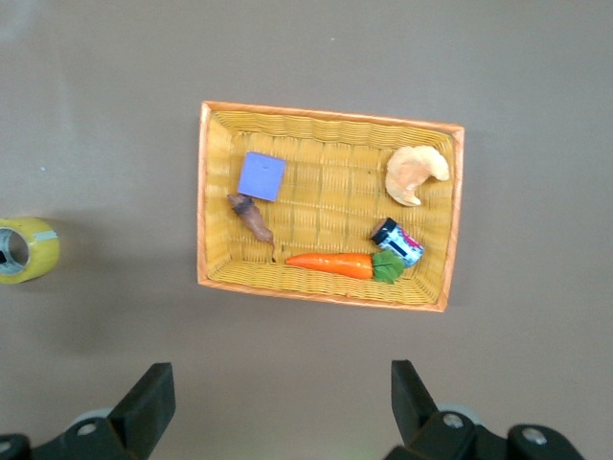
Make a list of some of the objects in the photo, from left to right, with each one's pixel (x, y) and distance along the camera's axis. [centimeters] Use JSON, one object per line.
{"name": "yellow tape roll", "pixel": [42, 241], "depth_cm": 61.9}
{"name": "brown toy animal", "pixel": [243, 206], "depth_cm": 56.1}
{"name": "blue block", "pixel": [261, 175], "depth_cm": 55.9}
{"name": "yellow wicker basket", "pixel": [332, 195], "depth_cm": 61.9}
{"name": "orange toy carrot", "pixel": [384, 265], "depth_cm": 59.7}
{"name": "blue and white can", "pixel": [388, 235], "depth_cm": 58.0}

